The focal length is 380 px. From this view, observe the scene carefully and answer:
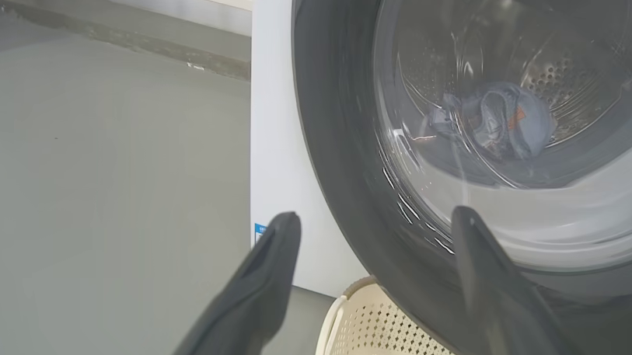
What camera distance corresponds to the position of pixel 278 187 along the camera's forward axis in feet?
1.757

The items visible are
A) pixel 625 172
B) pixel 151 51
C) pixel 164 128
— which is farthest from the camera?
pixel 151 51

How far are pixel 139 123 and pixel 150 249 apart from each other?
1.378 ft

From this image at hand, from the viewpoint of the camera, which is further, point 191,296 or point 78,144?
point 78,144

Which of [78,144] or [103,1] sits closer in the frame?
[78,144]

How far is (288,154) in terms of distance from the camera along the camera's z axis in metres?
0.500

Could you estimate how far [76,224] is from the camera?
2.389ft

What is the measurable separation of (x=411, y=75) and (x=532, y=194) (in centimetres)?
21.2

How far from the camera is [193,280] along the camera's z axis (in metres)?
0.657

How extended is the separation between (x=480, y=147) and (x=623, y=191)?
0.171 m

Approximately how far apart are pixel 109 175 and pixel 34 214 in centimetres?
14.0

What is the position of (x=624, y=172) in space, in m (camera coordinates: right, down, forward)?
(0.351, -0.004, 0.378)

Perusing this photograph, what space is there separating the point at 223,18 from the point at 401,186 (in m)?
1.058

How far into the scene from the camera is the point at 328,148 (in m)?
0.441

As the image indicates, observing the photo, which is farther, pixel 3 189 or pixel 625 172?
pixel 3 189

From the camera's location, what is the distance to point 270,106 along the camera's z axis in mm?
479

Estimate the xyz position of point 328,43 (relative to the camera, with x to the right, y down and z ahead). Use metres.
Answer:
(0.013, -0.134, 0.379)

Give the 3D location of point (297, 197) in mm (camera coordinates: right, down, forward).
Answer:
(-23, 27, 533)

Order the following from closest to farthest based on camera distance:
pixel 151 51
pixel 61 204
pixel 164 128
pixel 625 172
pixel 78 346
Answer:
pixel 625 172, pixel 78 346, pixel 61 204, pixel 164 128, pixel 151 51

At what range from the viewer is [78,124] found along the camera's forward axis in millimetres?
973

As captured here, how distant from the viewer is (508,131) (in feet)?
1.462

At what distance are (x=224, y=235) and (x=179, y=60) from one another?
2.524 feet

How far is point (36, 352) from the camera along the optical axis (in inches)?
21.62
